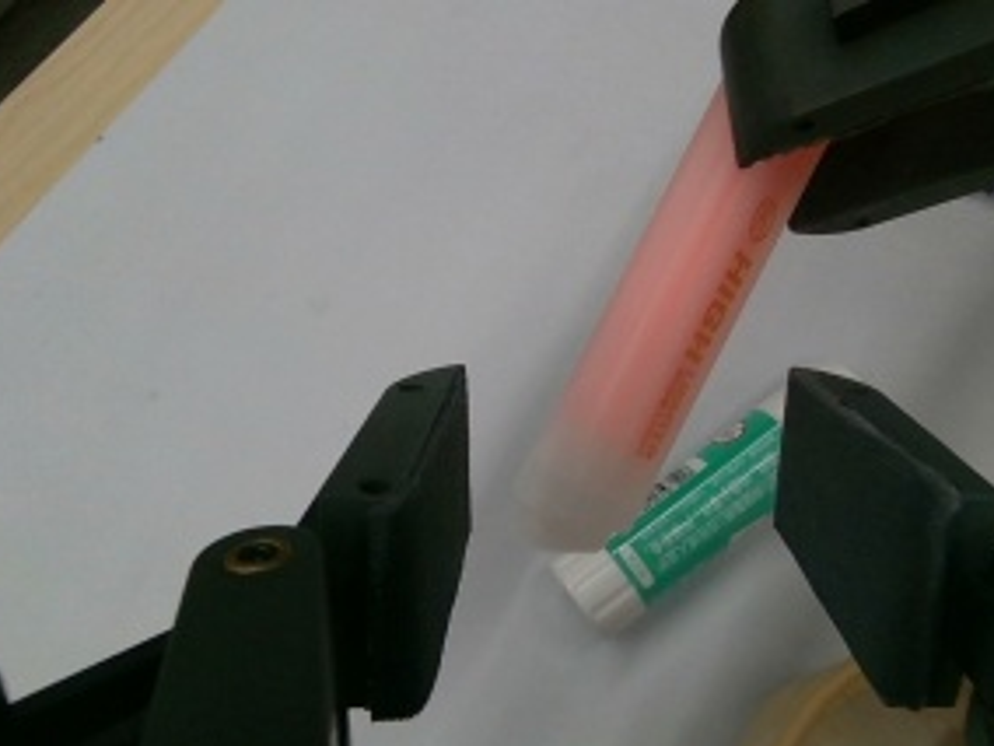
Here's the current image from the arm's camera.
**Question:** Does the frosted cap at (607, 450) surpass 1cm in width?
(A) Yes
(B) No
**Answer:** A

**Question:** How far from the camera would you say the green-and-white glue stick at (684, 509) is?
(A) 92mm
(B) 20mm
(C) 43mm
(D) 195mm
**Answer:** D

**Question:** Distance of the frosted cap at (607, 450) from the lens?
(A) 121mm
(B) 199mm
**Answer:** A

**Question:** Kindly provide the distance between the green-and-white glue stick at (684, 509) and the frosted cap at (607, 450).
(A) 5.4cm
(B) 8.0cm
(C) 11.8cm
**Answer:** B

